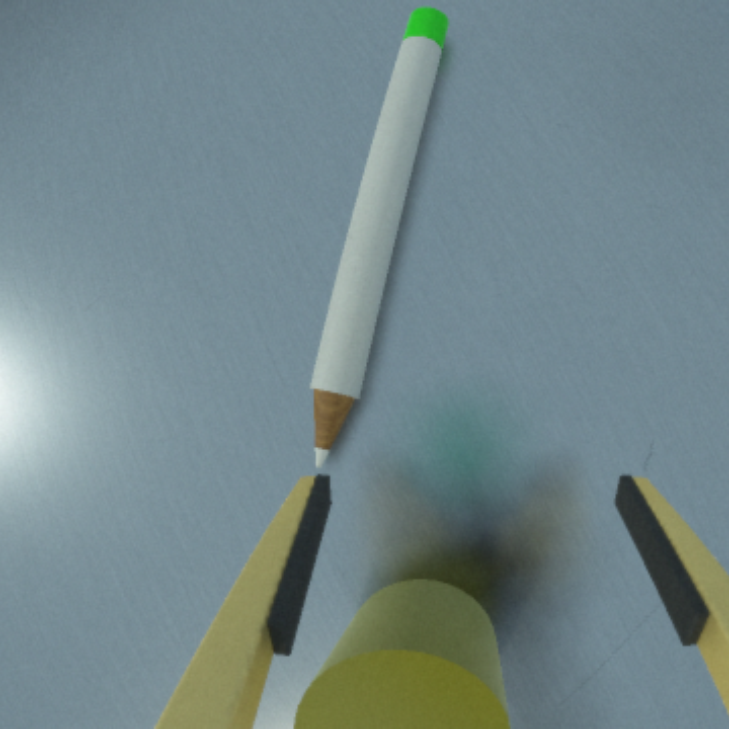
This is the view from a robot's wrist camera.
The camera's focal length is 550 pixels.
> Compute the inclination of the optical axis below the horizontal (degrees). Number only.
77
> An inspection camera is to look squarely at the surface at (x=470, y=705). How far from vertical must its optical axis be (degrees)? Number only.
0
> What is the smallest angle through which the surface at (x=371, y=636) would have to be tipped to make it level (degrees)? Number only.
90
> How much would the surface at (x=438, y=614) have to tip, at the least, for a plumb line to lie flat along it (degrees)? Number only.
0
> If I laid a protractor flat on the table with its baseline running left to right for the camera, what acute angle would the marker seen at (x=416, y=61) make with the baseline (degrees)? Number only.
77
